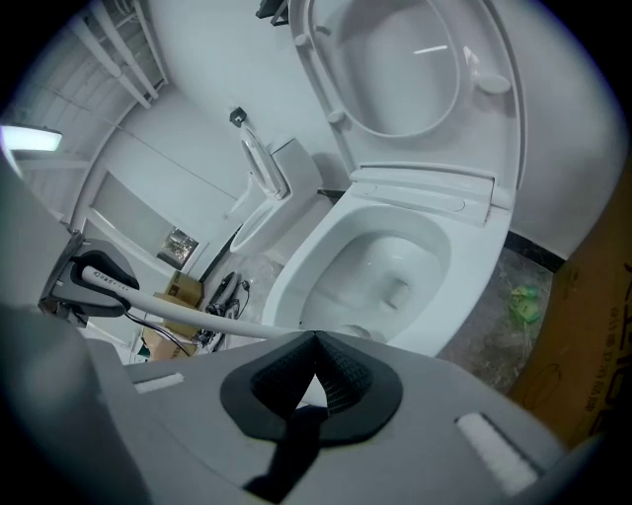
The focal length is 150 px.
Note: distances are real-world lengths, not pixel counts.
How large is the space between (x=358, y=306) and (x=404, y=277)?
6.47 inches

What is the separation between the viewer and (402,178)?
0.26m

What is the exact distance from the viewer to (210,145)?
1.63 m

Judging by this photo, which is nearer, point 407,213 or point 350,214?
point 407,213

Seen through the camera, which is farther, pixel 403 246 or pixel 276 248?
pixel 276 248

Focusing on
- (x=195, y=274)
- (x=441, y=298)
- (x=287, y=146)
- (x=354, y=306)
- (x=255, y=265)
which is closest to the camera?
(x=441, y=298)

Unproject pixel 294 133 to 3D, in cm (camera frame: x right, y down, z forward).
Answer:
(-13.6, -83.3, 84.7)

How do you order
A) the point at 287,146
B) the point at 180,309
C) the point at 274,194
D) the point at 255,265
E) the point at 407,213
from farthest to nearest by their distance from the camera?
the point at 255,265 → the point at 274,194 → the point at 287,146 → the point at 407,213 → the point at 180,309

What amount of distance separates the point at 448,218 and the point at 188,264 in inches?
123.70

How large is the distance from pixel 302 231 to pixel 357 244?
611 mm

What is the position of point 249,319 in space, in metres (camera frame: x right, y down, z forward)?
(-0.500, 0.490, 1.034)

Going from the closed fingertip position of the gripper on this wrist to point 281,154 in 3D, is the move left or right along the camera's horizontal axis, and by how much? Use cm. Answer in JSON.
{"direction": "left", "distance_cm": 15.8}

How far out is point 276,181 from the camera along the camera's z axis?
72.9cm

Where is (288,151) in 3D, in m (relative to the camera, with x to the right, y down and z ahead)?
(-0.133, -0.534, 0.668)

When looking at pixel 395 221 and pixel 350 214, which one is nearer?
pixel 395 221

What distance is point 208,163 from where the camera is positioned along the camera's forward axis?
173.9 centimetres

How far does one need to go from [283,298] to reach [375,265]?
292 mm

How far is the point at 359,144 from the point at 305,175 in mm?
524

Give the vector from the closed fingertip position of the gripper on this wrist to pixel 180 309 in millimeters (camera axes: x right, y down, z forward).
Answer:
(-139, 6, 17)

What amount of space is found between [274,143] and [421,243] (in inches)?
32.00

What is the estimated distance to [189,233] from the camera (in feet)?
6.53

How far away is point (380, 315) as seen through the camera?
0.43 metres

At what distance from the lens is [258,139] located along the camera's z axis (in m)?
0.61

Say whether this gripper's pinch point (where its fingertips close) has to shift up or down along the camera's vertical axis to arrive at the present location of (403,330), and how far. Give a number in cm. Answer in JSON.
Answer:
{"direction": "down", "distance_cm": 4.5}

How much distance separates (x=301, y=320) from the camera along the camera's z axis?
363mm

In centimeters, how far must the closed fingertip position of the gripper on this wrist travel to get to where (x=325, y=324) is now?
31.9

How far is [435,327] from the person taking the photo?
0.14 metres
